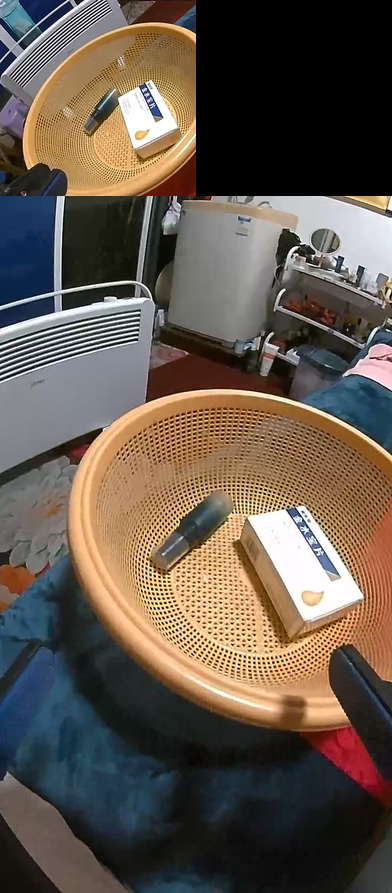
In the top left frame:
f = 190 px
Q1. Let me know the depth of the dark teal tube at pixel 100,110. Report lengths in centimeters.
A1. It's 32.1 cm away.

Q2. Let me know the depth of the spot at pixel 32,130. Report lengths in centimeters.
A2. It's 26.6 cm away.

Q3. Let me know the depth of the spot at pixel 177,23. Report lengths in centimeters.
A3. It's 43.3 cm away.

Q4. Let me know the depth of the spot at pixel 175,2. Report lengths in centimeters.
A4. It's 142.2 cm away.

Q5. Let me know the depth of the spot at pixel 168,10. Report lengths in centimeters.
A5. It's 138.0 cm away.

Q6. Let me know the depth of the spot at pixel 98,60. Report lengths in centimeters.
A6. It's 33.3 cm away.

